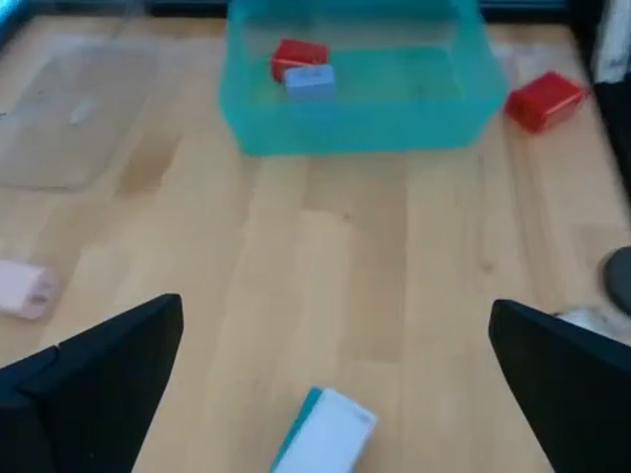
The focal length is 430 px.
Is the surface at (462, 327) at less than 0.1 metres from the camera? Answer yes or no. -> No
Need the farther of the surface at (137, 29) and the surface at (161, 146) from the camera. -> The surface at (137, 29)
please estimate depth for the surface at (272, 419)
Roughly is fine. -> Roughly 0.29 metres
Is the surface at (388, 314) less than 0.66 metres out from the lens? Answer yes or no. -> Yes
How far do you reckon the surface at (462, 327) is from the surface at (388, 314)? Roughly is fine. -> Roughly 0.06 metres
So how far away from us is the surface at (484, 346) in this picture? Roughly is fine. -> Roughly 0.32 metres
